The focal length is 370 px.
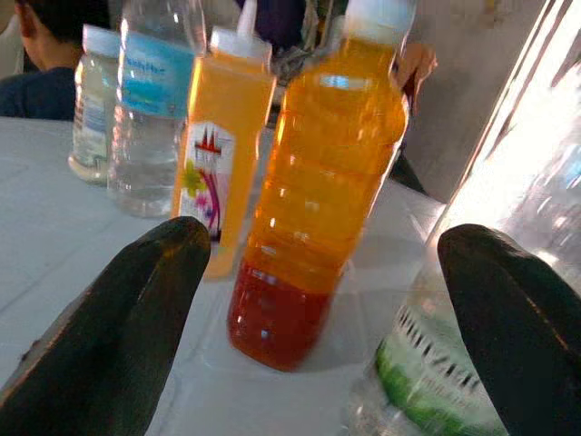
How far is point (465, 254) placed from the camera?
0.286ft

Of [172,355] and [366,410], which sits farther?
[366,410]

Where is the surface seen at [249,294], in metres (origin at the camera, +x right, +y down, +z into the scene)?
(-0.022, 0.045, 0.206)

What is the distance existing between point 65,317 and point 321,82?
0.137 meters

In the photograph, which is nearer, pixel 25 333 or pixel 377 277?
pixel 25 333

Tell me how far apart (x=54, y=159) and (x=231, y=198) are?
0.882 ft

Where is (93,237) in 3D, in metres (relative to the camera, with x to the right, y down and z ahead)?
(-0.152, 0.018, 0.286)

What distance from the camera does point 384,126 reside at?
0.157 meters

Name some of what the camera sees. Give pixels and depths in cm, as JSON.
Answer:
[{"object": "juice bottle", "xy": [327, 182], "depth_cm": 17.2}]

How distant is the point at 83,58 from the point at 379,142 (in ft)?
0.972

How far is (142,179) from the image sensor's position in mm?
318

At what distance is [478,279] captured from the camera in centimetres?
8.3

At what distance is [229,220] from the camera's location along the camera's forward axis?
9.90 inches

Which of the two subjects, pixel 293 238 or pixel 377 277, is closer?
pixel 293 238

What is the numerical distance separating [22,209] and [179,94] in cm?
15.7

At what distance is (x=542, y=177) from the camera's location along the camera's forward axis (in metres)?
0.112

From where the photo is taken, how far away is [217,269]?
270 millimetres

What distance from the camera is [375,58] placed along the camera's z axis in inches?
6.22
